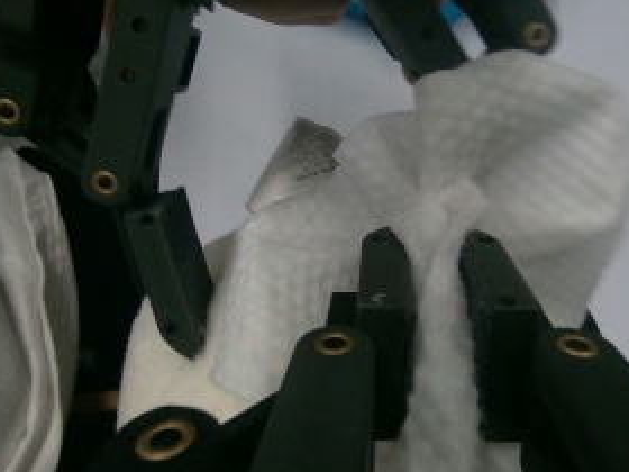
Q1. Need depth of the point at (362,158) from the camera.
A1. 96 mm

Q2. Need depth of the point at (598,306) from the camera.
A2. 241 mm

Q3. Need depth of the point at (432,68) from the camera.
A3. 93 mm

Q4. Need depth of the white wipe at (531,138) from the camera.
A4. 89 mm

